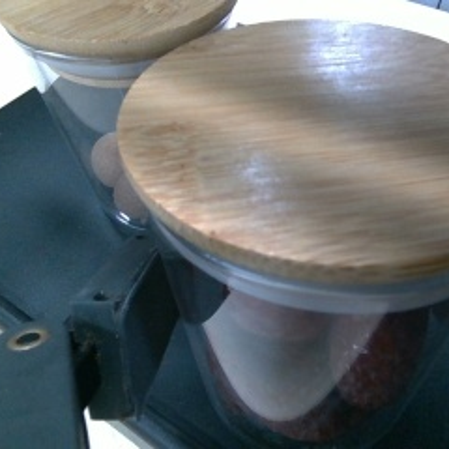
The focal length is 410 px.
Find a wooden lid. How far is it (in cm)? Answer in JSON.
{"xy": [118, 30], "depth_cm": 9.5}
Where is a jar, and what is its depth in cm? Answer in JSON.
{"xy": [94, 42], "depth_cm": 9.3}
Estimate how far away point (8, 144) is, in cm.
19.1
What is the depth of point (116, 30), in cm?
9.5
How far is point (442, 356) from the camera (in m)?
0.14
